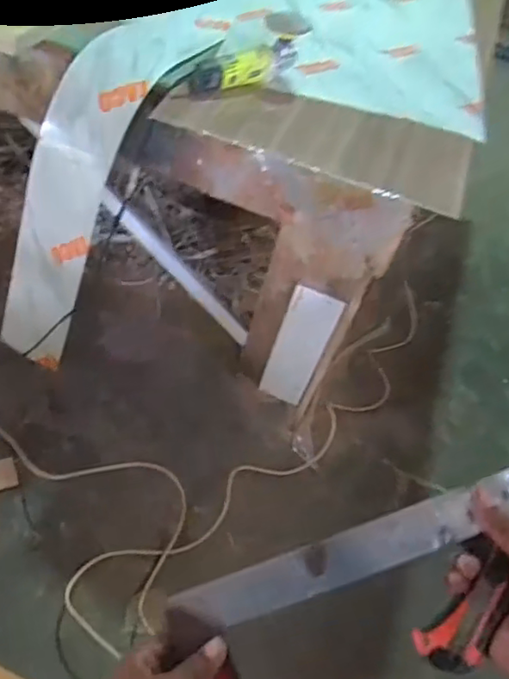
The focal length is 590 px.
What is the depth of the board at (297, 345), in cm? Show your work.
Edge pixels: (323, 293), (276, 398)
Actual size across the view ≈ 30.4 cm
Apparent size = √((323 − 276)² + (398 − 293)²) = 115 px
Distance = focal length × actual size / apparent size = 590 × 30.4 / 115 = 156.0 cm
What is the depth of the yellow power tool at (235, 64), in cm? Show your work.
Edge pixels: (187, 88), (295, 52)
Actual size across the view ≈ 24.3 cm
Apparent size = √((295 − 187)² + (88 − 52)²) = 114 px
Distance = focal length × actual size / apparent size = 590 × 24.3 / 114 = 125.8 cm
